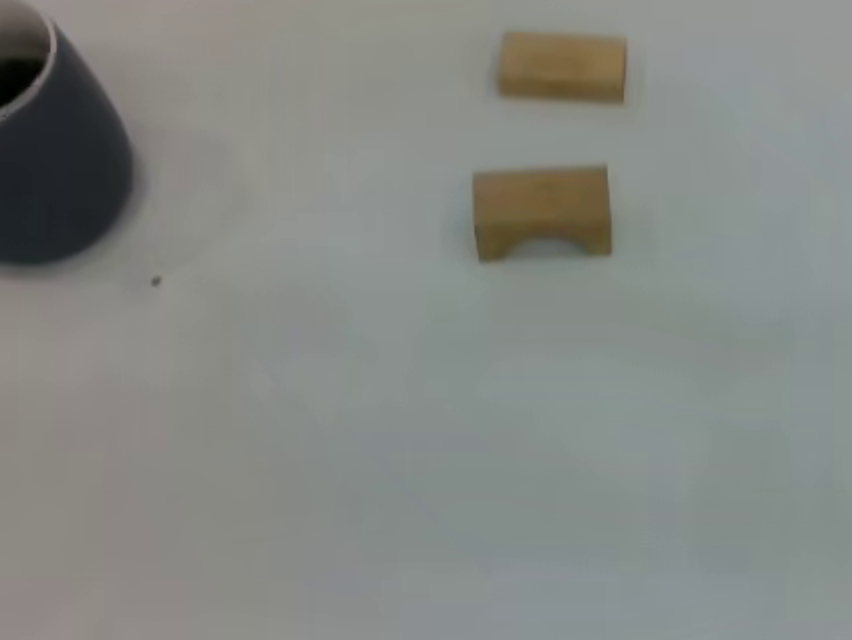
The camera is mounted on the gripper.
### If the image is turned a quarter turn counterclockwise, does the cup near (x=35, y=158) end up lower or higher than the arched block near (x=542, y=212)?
lower

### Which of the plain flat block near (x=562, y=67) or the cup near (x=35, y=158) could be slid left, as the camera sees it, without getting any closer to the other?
the cup

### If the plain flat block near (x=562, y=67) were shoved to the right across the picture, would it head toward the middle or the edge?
the edge

